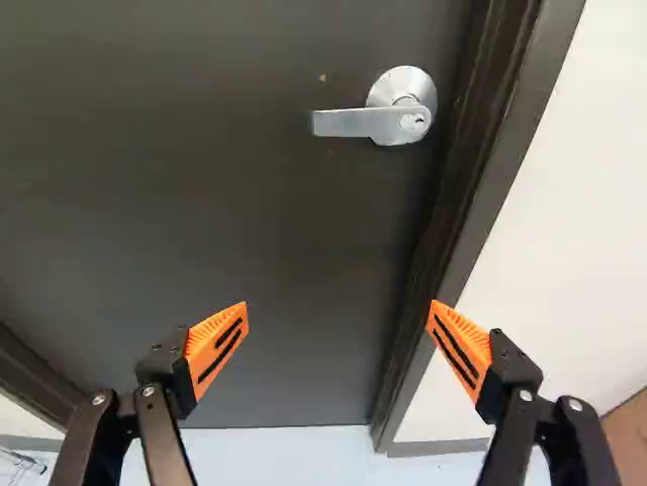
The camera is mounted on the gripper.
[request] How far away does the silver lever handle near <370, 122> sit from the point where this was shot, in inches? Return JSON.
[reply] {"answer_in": 9.4}
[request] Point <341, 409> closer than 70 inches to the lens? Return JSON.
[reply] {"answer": true}
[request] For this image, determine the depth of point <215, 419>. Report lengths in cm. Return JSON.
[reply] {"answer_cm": 81.4}
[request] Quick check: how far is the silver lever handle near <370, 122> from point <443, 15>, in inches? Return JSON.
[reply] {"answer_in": 5.4}
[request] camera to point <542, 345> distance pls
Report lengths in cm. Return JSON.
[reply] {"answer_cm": 49.0}
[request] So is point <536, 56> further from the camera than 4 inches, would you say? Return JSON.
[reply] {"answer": true}
